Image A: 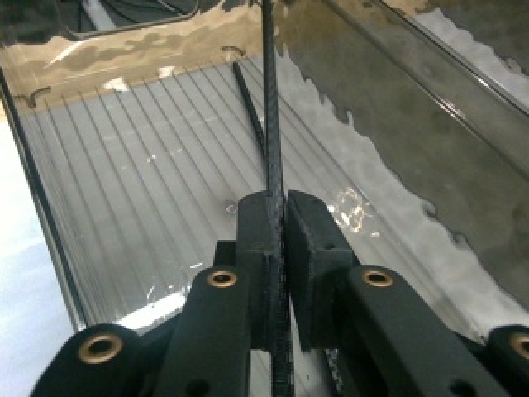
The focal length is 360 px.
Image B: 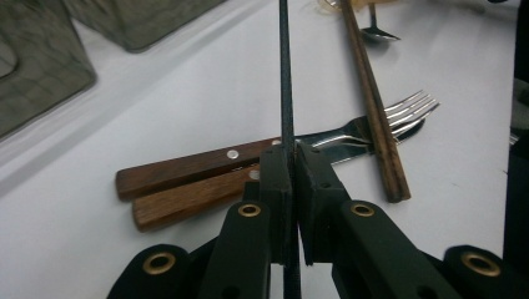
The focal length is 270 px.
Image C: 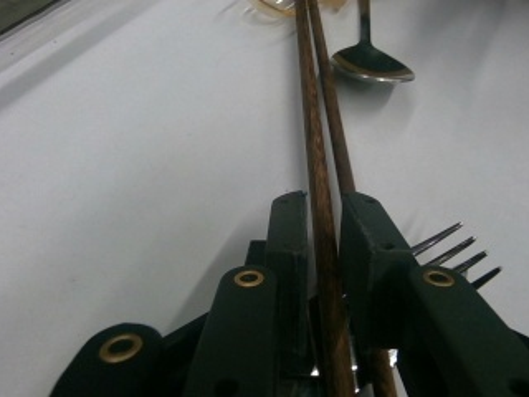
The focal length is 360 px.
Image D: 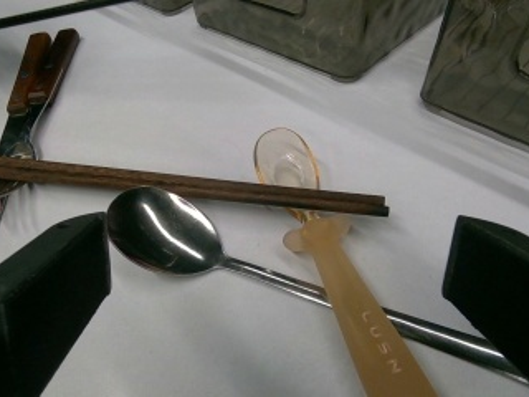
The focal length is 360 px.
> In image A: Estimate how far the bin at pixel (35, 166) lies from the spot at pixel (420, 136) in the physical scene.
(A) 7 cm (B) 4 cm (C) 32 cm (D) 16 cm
D
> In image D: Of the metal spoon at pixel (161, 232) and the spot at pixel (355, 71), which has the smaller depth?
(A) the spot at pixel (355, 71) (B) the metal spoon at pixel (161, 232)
B
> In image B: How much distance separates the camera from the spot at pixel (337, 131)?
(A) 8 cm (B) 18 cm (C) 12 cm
B
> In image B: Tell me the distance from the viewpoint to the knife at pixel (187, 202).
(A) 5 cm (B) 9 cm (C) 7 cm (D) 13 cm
D
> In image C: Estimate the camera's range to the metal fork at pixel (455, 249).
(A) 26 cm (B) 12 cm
B
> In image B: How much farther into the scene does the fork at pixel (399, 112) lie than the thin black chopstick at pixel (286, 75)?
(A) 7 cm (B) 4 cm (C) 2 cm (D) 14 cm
A
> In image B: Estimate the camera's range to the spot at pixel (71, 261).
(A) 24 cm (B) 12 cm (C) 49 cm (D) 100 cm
B
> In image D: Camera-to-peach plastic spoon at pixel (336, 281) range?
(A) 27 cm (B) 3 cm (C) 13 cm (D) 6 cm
C
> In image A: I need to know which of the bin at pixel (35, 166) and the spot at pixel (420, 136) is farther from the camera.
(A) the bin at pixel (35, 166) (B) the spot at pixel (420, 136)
B
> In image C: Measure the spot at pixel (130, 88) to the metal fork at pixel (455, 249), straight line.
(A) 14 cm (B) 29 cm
A
